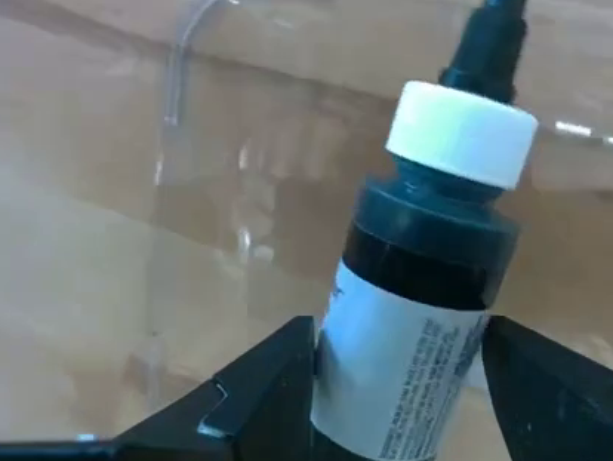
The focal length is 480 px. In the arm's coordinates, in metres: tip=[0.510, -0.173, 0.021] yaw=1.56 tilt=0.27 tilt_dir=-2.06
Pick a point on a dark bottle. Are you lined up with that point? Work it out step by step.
Dark bottle: at (430, 240)
Spot straight below the gripper: (411, 344)
Gap right in the image ≈ 0.006 m
Gap up in the image ≈ 0.027 m
Image right, in the arm's axes = (cos(yaw), sin(yaw)) = (cos(1.56), sin(1.56)) = (0.011, 1.000)
Image up, in the arm's axes = (-sin(yaw), cos(yaw)) = (-1.000, 0.011)
Move = gap right × image right + gap up × image up = 0.006 × (0.011, 1.000) + 0.027 × (-1.000, 0.011) = (-0.027, 0.006) m
New position = tip + move = (0.510, -0.173) + (-0.027, 0.006) = (0.483, -0.167) m
Length of the move = √((-0.027)² + 0.006²) = 0.028 m
Lined up (within 0.02 m)? 0.028 ≥ 0.02, so no
